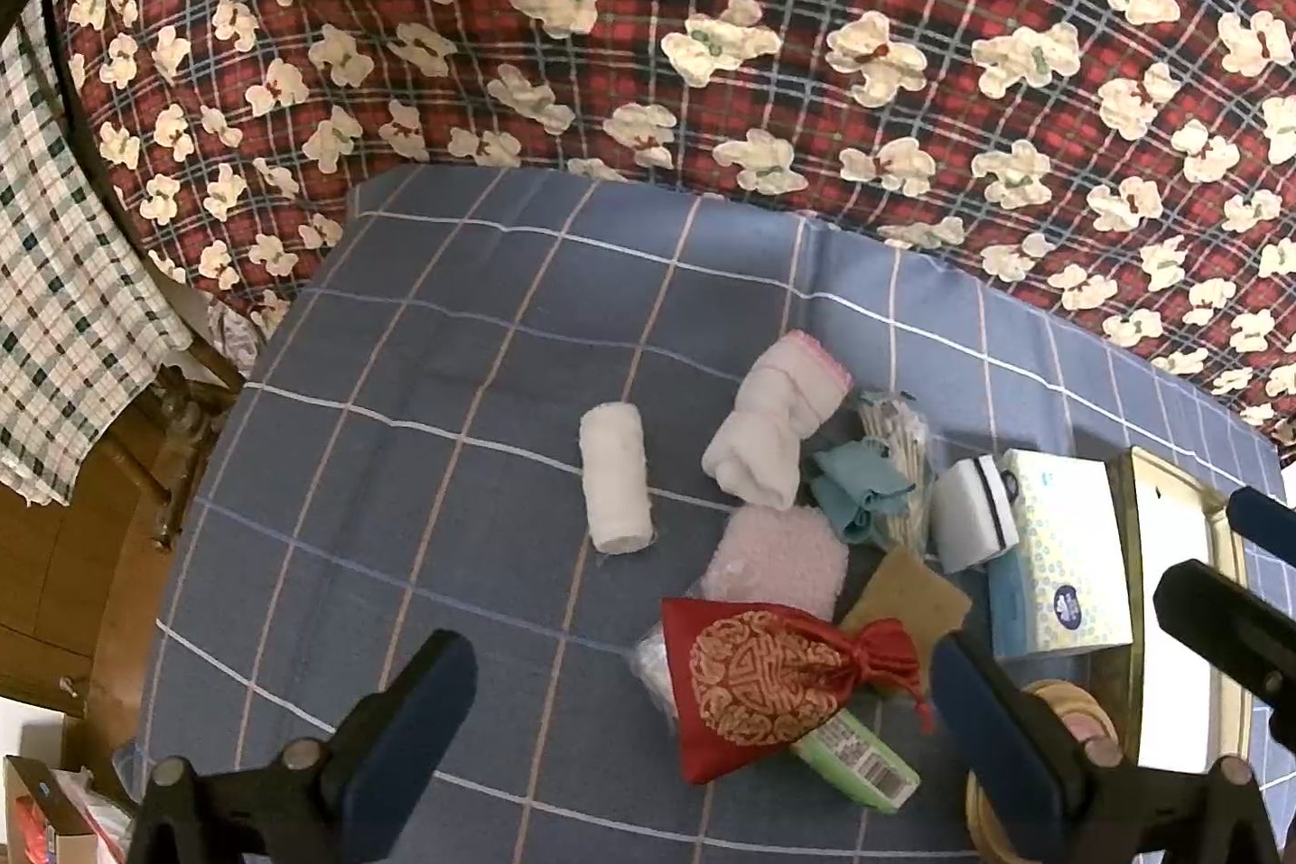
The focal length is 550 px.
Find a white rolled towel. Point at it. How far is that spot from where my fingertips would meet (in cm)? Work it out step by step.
Where the fingertips would meet: pixel (700, 621), depth ~ 13.1 cm
White rolled towel: pixel (614, 478), depth ~ 28.9 cm
Ahead = object depth - fingertip depth = 28.9 - 13.1 = 15.8 cm
Right of the fingertips ~ -4.6 cm
Down from the fingertips ~ -3.4 cm
Total distance = sqrt(ahead**2 + right**2 + down**2) = sqrt(15.8**2 + (-4.6)**2 + (-3.4)**2) = 16.8 cm
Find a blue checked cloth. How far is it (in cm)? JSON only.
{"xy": [429, 368], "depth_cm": 32.5}
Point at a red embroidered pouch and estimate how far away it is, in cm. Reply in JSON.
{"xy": [763, 689], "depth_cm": 21.2}
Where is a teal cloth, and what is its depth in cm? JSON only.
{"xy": [853, 486], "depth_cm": 28.6}
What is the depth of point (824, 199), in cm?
40.8
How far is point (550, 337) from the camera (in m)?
0.35
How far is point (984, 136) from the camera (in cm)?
30.8
